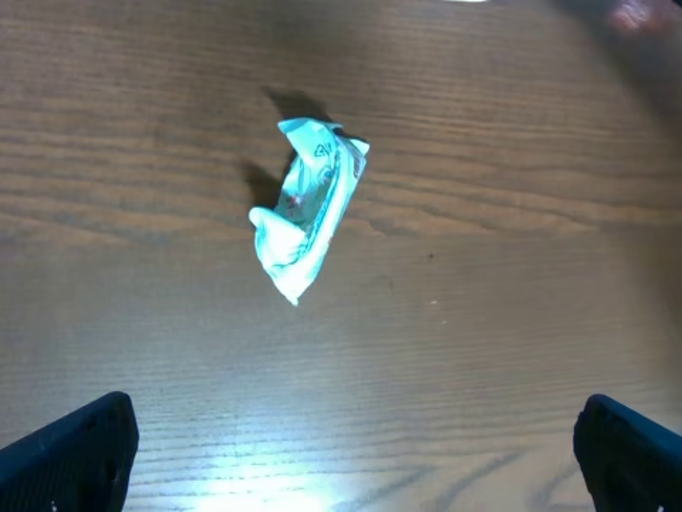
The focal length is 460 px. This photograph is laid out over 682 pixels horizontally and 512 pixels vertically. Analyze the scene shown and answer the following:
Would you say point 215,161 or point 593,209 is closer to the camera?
point 215,161

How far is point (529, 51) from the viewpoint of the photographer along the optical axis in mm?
383

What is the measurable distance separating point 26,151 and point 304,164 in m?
0.174

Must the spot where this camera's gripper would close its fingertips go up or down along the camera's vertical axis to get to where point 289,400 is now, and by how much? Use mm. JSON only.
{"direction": "down", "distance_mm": 69}

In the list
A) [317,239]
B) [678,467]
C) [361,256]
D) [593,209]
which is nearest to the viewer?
[678,467]

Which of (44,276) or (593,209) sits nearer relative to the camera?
(44,276)

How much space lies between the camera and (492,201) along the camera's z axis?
37.2 cm

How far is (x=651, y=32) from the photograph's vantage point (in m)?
0.416

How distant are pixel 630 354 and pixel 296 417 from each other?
0.989 ft

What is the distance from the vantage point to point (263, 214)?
0.911 ft

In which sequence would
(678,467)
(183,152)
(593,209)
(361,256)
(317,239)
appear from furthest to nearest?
1. (593,209)
2. (361,256)
3. (183,152)
4. (317,239)
5. (678,467)

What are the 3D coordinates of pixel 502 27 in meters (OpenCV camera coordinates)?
(0.134, -0.189, 0.377)

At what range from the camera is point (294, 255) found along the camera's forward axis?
0.938ft

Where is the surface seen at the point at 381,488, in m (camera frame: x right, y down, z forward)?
(0.031, 0.175, 0.345)

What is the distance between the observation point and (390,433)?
34.7cm

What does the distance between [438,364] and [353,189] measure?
15.3 cm

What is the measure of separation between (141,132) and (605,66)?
0.390 meters

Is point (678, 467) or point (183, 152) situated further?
point (183, 152)

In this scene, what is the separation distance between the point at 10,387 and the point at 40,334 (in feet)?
0.117

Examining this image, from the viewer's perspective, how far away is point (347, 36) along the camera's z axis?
34.4 centimetres

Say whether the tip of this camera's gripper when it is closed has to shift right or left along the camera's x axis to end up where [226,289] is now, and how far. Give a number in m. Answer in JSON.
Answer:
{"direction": "left", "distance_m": 0.080}

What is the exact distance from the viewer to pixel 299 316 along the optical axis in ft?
1.090

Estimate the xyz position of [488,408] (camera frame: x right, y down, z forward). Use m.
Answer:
(0.118, 0.123, 0.368)

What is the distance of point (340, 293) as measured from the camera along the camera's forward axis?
340 millimetres

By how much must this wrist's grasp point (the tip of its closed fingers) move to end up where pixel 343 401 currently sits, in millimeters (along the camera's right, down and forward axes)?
(0, 73, 244)

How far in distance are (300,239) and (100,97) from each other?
0.163m

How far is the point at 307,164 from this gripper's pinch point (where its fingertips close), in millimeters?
224
